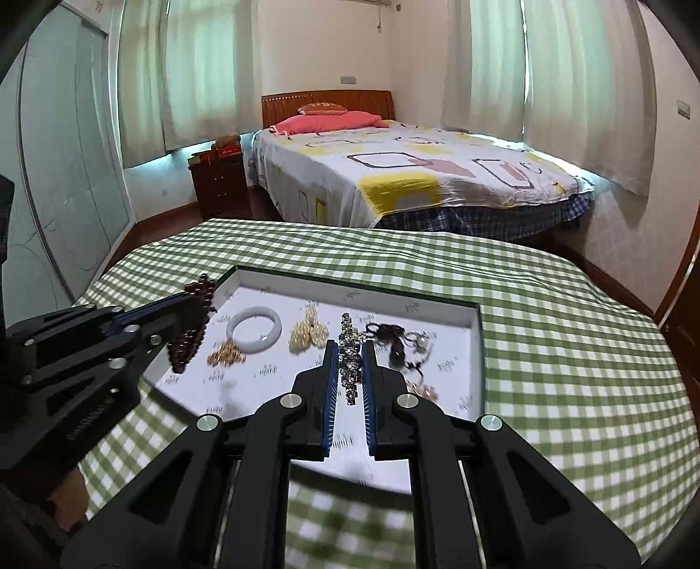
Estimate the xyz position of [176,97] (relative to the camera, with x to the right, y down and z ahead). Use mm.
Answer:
(-1446, -1541, 1497)

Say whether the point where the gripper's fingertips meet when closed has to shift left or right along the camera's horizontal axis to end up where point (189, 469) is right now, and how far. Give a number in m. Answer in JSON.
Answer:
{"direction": "left", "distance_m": 0.041}

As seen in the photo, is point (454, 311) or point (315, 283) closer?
point (454, 311)

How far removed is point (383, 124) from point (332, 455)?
236.1 centimetres

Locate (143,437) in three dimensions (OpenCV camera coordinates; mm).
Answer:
(-211, 158, 179)

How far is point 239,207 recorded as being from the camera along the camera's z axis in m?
2.064

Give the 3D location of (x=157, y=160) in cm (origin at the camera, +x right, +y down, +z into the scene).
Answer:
(-172.3, -109.1, 178.1)

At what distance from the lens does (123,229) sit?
5.756 ft

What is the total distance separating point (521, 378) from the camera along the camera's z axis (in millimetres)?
231

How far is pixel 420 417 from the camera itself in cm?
7.1

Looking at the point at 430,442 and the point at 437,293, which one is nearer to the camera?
the point at 430,442

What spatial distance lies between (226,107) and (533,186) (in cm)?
231.8

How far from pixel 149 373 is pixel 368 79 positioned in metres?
2.988

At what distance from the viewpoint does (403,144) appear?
105.1cm

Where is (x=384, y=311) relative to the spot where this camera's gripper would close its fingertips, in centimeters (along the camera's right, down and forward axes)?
(4.0, -0.2, 19.0)

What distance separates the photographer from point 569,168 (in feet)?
3.446

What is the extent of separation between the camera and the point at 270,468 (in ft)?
0.169

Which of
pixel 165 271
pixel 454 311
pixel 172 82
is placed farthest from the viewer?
pixel 172 82

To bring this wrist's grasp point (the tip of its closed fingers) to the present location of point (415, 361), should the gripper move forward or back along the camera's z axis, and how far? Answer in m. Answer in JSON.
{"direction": "forward", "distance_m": 0.133}

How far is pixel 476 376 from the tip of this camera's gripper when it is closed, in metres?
0.159

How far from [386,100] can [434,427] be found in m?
3.027

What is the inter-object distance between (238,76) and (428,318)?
2489 mm

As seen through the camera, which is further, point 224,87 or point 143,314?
point 224,87

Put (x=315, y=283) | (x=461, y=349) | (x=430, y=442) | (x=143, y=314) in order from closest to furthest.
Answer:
(x=430, y=442) < (x=143, y=314) < (x=461, y=349) < (x=315, y=283)

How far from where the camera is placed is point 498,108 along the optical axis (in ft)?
4.256

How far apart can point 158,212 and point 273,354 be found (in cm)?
257.7

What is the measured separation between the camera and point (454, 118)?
1.691 metres
